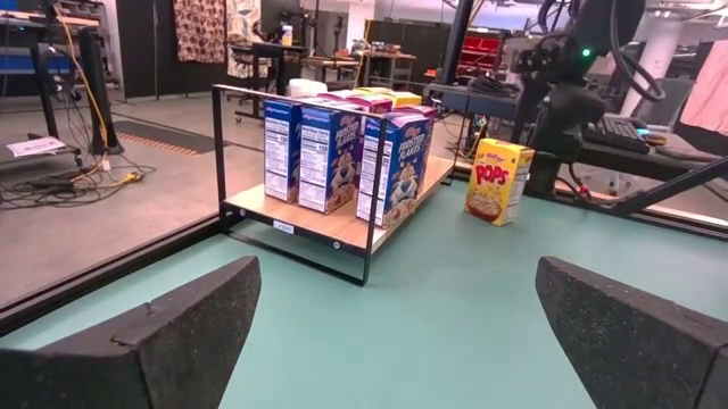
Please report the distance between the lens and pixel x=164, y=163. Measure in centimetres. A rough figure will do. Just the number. 296
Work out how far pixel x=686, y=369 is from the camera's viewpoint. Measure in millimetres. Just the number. 63
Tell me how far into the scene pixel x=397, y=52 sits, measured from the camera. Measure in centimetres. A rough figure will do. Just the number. 456
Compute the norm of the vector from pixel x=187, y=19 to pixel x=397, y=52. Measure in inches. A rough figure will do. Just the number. 99
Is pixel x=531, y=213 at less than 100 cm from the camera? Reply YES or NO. YES
